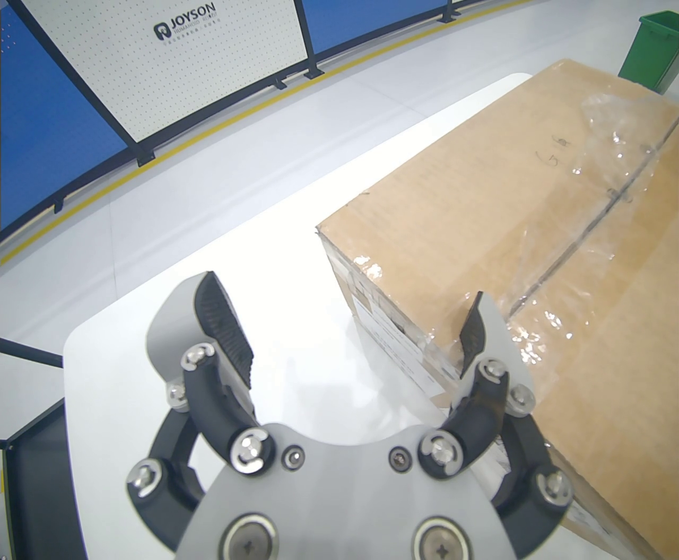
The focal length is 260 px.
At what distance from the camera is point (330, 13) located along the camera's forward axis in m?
1.786

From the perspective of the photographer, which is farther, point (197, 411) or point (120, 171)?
point (120, 171)

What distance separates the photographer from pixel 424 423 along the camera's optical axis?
246mm

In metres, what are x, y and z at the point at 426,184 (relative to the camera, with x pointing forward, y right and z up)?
(0.172, 0.055, 0.066)

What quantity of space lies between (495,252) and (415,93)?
6.605 feet

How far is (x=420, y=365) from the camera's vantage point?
0.174 meters

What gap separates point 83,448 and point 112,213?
6.240 feet

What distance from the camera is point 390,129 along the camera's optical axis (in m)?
1.517

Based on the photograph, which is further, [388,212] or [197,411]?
[388,212]

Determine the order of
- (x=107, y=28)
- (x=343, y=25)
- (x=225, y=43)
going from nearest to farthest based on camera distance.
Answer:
1. (x=107, y=28)
2. (x=225, y=43)
3. (x=343, y=25)

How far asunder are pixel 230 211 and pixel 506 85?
52.18 inches

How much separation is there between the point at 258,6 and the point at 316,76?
59.7 cm

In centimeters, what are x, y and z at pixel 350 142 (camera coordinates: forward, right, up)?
(151.4, 2.7, 83.2)

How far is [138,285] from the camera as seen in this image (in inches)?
49.01

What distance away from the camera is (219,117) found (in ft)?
6.383

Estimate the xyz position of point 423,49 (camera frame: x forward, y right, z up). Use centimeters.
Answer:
(198.3, 63.1, 190.9)

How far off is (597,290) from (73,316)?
1.902 metres

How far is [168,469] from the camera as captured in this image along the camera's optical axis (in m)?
0.064

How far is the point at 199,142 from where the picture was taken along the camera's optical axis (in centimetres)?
181.8

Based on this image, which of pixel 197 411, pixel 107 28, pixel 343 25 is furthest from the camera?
pixel 343 25

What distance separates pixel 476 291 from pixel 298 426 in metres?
0.230

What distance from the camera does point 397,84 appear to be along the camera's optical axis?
1.763 m

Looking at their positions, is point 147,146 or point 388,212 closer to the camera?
point 388,212
